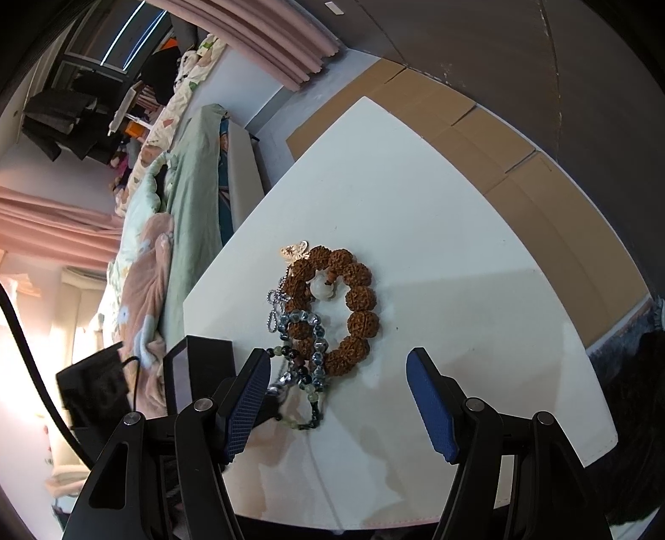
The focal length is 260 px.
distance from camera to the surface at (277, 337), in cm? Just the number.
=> 23.8
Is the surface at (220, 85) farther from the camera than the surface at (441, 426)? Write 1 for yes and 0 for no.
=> 1
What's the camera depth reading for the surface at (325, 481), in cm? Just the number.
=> 15.9
